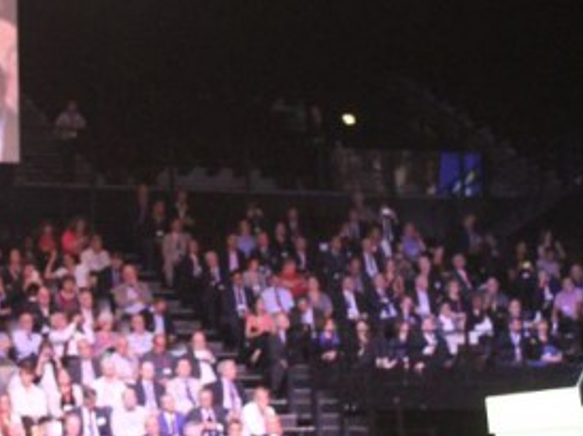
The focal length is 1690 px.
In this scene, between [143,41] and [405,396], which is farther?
[143,41]

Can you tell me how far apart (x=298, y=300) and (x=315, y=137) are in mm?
4419

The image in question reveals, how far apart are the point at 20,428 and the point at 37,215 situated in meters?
5.72

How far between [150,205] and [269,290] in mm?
2359

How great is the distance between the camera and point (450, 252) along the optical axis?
1827 cm

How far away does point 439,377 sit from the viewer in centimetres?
1531

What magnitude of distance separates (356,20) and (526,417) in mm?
16683

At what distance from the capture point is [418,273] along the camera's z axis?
55.0 feet

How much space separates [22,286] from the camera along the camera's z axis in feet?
48.3

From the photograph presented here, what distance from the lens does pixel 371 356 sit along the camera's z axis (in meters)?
15.1

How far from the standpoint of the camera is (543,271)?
17.6 metres

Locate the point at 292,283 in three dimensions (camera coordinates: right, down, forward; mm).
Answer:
(8, 623, 15987)

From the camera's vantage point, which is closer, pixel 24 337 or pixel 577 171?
pixel 24 337

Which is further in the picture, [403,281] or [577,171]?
[577,171]

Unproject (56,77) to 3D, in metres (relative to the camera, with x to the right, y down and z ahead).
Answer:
(-2.67, -1.60, 18.99)

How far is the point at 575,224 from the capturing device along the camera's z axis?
20015mm

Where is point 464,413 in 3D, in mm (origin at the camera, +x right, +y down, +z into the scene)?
(1652, 1872, 16325)

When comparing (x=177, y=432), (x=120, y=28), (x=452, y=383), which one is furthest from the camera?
(x=120, y=28)

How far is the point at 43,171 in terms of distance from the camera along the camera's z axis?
1792cm

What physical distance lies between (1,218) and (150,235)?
5.29 feet

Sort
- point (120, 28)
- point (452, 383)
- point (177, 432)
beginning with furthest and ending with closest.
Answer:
point (120, 28) → point (452, 383) → point (177, 432)

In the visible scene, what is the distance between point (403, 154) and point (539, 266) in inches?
119

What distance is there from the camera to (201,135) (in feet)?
62.3
